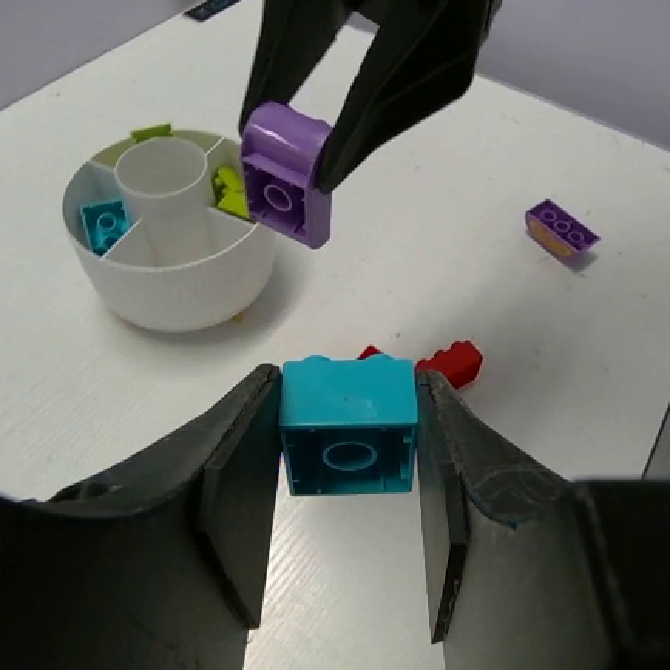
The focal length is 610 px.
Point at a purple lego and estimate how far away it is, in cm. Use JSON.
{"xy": [283, 139], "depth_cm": 21.9}
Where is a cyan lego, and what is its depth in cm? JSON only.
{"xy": [348, 423], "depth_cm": 13.3}
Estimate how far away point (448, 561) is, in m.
0.081
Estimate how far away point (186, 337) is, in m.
0.478
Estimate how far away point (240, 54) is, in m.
0.722
